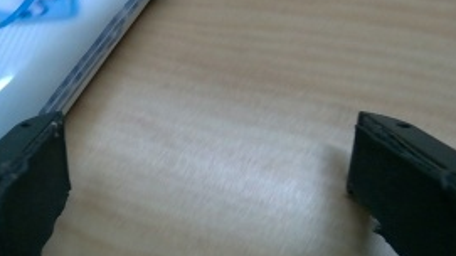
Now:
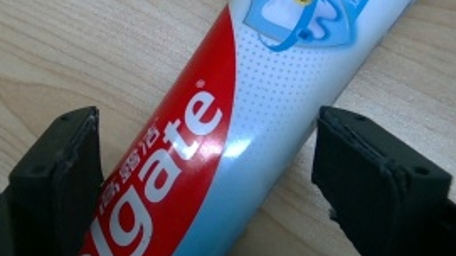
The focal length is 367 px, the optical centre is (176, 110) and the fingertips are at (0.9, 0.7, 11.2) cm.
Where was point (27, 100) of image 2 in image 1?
out of view
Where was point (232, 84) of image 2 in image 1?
out of view
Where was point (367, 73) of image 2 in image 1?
[136, 56]
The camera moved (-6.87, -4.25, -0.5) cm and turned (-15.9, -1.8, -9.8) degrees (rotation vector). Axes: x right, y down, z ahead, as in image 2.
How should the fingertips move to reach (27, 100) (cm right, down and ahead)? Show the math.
Match in image 1: out of view, so can't triangulate
Depth ≈ 13.2 cm
Right of the camera = (x - centre x) · depth / focal length = (27 - 176) · 13.2 / 367 = -5.4 cm
Down from the camera = (y - centre y) · depth / focal length = (100 - 110) · 13.2 / 367 = -0.4 cm
From the fingertips = (right, down, depth) - fingertips = (-5.4, -0.4, 13.2) - (0.9, 0.7, 11.2) = (-6.3, -1.1, 2.0) cm
Between the fingers? no
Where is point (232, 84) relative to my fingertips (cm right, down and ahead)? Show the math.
Match in image 1: out of view, so can't triangulate
Depth ≈ 9.6 cm
Right of the camera = (x - centre x) · depth / focal length = (232 - 176) · 9.6 / 367 = 1.5 cm
Down from the camera = (y - centre y) · depth / focal length = (84 - 110) · 9.6 / 367 = -0.7 cm
From the fingertips = (right, down, depth) - fingertips = (1.5, -0.7, 9.6) - (0.9, 0.7, 11.2) = (0.6, -1.4, -1.6) cm
Between the fingers? maybe
